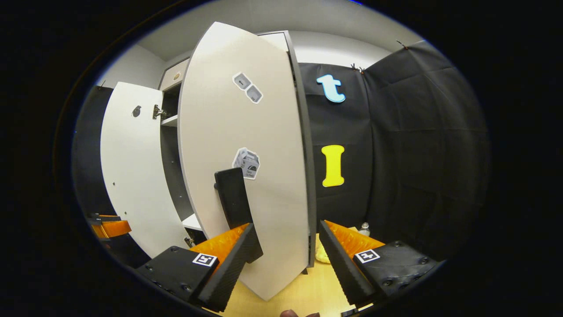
Out of the surface at <314, 200> and the surface at <349, 187>, the one further from the camera is the surface at <349, 187>.
Between the surface at <312, 174> and the surface at <346, 123>, the greater distance from the camera belongs to the surface at <346, 123>.
The distance between the camera and the surface at <325, 140> comes out to 93.7 centimeters.
The z-distance from the camera to the surface at <321, 166> is 95.1 centimeters.
The depth of the surface at <352, 223> is 100.2 centimeters.
